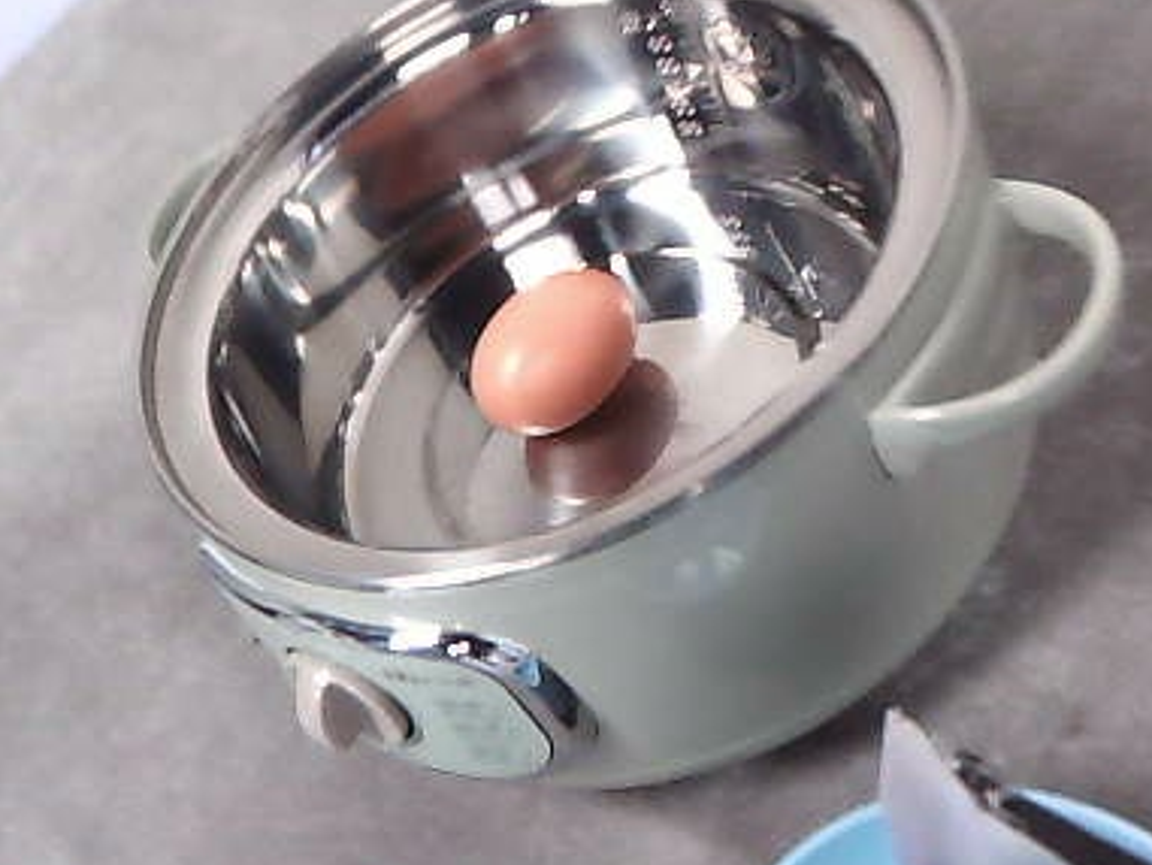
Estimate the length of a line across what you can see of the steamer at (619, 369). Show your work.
Actual span ≈ 24.8 cm
Endpoints: (353, 38), (876, 689)
Span in pixels = √((876 − 353)² + (689 − 38)²) = 835 px
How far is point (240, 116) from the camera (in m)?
0.71
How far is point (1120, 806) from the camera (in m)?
0.35
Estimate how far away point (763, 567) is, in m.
0.31
